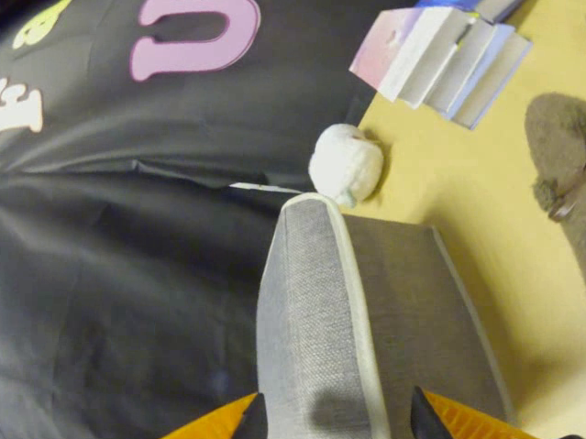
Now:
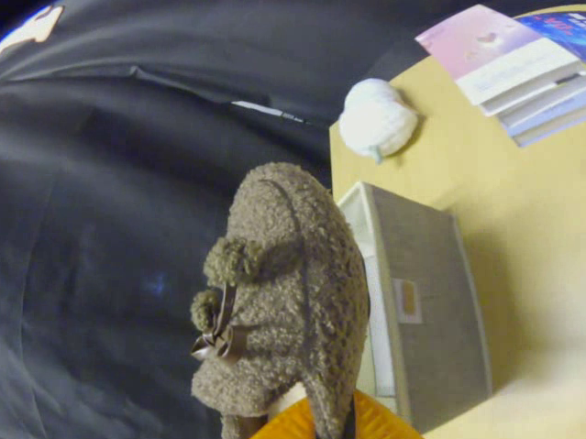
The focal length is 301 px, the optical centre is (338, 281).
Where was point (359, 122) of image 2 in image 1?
[326, 168]
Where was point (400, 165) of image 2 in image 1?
[380, 204]
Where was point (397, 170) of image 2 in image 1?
[378, 208]
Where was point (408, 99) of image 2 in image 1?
[372, 135]
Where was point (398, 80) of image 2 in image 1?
[364, 121]
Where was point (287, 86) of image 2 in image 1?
[277, 159]
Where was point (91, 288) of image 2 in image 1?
[114, 362]
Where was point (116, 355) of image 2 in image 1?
[141, 426]
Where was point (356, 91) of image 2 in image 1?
[320, 140]
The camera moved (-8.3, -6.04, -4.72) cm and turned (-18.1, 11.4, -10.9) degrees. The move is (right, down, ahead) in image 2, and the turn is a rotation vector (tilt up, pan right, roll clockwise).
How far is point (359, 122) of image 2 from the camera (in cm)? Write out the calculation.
Match in image 1: (326, 168)
Lens distortion: too large to triangulate
Depth ≈ 39.7 cm
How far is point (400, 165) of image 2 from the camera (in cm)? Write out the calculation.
Match in image 1: (380, 204)
Lens distortion: too large to triangulate
Depth ≈ 45.6 cm
